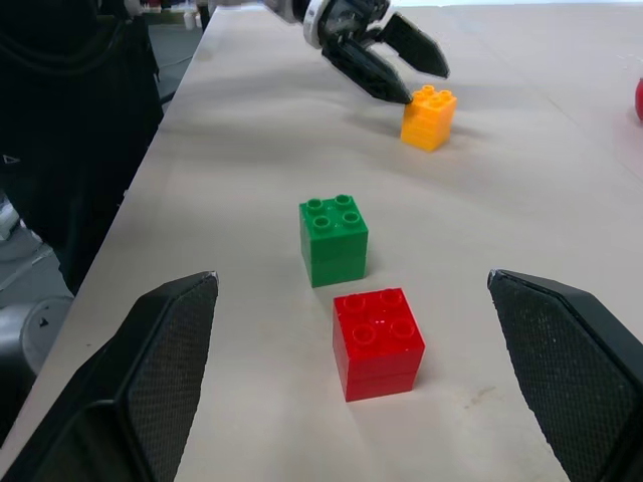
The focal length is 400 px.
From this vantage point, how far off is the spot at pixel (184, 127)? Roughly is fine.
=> 15 inches
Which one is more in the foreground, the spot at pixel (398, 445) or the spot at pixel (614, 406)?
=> The spot at pixel (614, 406)
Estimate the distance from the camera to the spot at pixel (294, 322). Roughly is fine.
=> 8 inches
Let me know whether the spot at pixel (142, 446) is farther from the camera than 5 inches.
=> No
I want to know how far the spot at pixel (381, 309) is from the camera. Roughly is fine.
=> 7 inches
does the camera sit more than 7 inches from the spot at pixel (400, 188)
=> Yes
